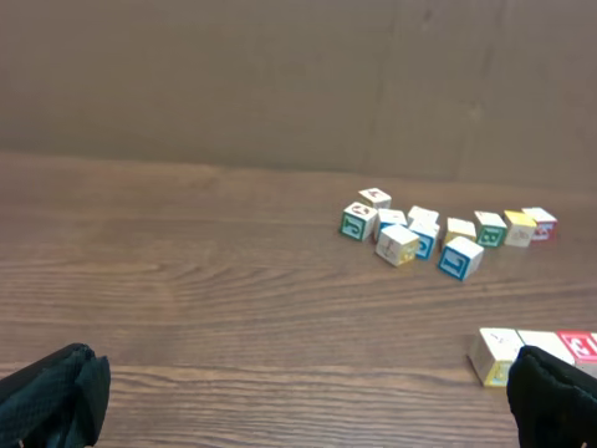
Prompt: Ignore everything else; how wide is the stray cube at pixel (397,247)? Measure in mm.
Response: 40

